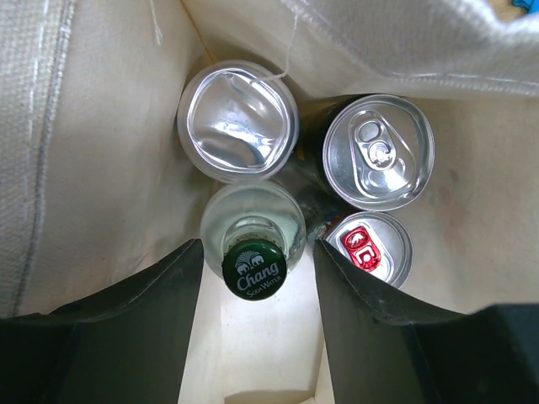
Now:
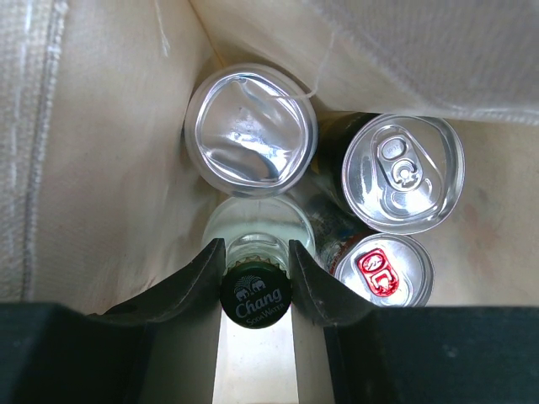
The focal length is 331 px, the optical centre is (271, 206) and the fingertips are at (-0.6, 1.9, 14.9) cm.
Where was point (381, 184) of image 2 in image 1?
[359, 165]
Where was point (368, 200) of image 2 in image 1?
[348, 180]
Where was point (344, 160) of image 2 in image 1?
[324, 143]
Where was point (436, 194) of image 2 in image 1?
[409, 173]
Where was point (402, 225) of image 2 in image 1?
[381, 203]
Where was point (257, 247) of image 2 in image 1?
[255, 228]
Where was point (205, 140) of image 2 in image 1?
[196, 131]
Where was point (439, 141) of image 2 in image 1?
[411, 125]
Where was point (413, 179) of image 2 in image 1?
[388, 159]
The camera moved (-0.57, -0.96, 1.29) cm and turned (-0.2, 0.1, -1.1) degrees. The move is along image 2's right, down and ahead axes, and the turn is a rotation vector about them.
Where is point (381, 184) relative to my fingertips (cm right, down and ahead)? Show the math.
In image 1: (359, 165)
Lens distortion: small
With the camera's turn undone = (359, 165) rotated by (0.2, -0.1, 1.1) degrees = (359, 166)
Parallax in x = 359 - 381 = -22 px
Pixels from centre = 359 - 271 = 88 px
Depth = (focal length * move right - pixels from centre * move ahead) / parallax = (331 * (-0.57) - 88 * 1.29) / (-22) = (-188.67 - 113.52) / (-22) = -302.19 / (-22) = 13.7 cm
Right of the camera = (x - centre x) * depth / focal length = (381 - 271) * 13.7 / 331 = 4.6 cm
Down from the camera = (y - centre y) * depth / focal length = (184 - 206) * 13.7 / 331 = -0.9 cm
Offset = (right, down, depth) - fingertips = (4.6, -0.9, 13.7) - (-0.6, 1.9, 14.9) = (5.2, -2.8, -1.2) cm
Is that point where the fingertips would close? no
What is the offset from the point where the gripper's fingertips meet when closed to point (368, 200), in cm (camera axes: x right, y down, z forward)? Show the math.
In image 1: (348, 180)
Lens distortion: small
With the camera's turn undone = (348, 180) rotated by (0.2, -0.1, 1.1) degrees = (348, 180)
Parallax in x = 348 - 368 = -20 px
Pixels from centre = 348 - 271 = 77 px
Depth = (focal length * move right - pixels from centre * move ahead) / parallax = (331 * (-0.57) - 77 * 1.29) / (-20) = (-188.67 - 99.33) / (-20) = -288 / (-20) = 14.4 cm
Right of the camera = (x - centre x) * depth / focal length = (368 - 271) * 14.4 / 331 = 4.2 cm
Down from the camera = (y - centre y) * depth / focal length = (200 - 206) * 14.4 / 331 = -0.3 cm
Offset = (right, down, depth) - fingertips = (4.2, -0.3, 14.4) - (-0.6, 1.9, 14.9) = (4.8, -2.2, -0.5) cm
Is that point where the fingertips would close? maybe
